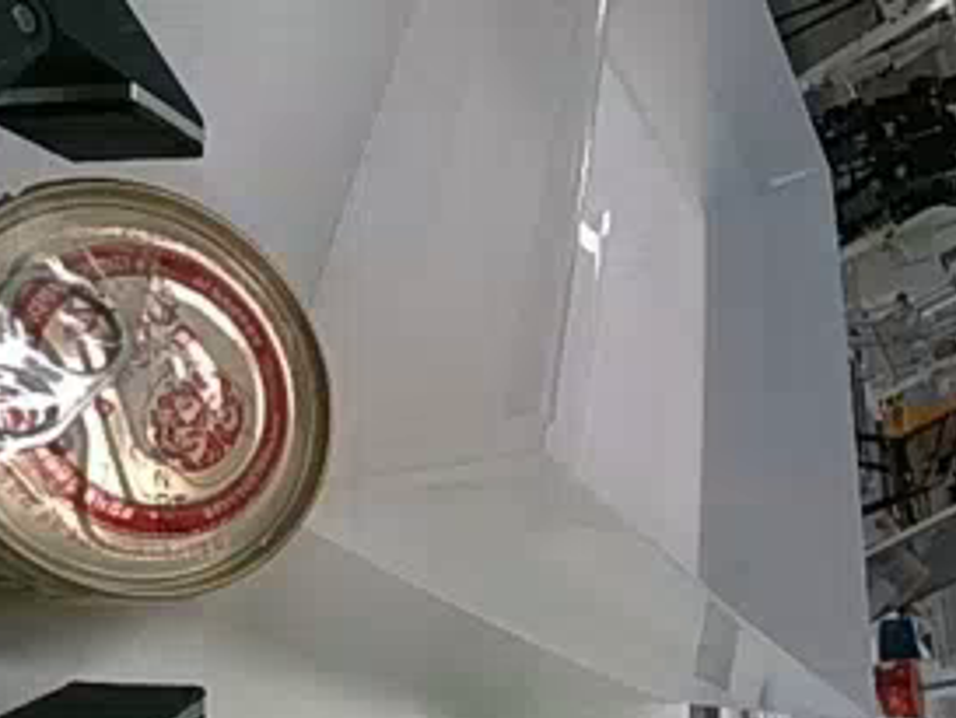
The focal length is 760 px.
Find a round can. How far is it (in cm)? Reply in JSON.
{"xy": [134, 394], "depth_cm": 13.7}
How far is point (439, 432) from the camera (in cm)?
15.5
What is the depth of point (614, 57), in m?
0.422
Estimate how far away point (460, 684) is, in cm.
24.0
